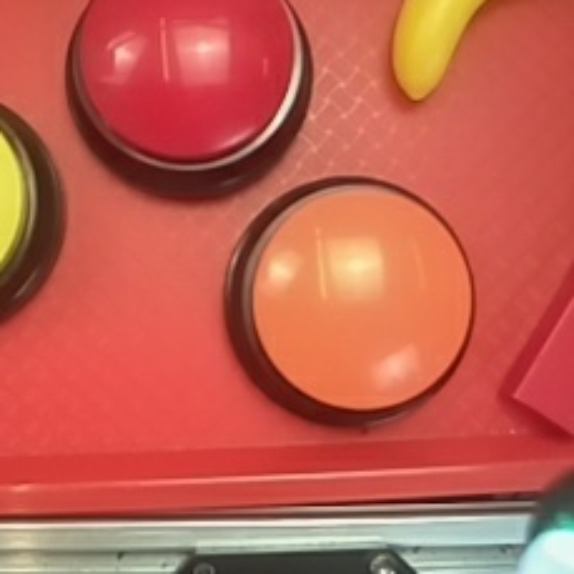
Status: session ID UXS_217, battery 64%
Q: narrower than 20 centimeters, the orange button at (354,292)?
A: yes
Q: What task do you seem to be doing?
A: Possibly pressing or picking up a button.
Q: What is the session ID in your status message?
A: UXS_217
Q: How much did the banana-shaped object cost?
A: Can't tell from the photo.
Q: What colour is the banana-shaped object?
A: Yellow.
